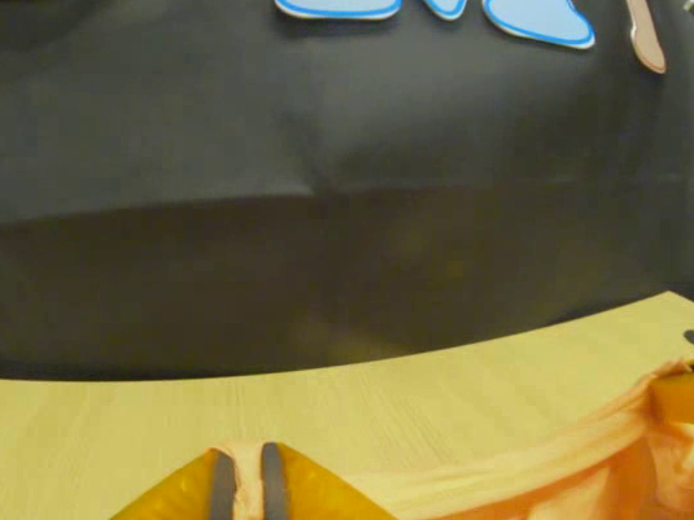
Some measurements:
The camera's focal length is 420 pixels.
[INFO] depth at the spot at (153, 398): 330 mm
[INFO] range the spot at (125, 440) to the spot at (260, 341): 163 mm
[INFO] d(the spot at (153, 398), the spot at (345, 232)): 247 mm
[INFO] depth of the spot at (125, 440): 267 mm
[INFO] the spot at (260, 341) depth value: 379 mm
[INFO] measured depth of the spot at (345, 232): 368 mm
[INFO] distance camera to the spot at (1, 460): 200 mm
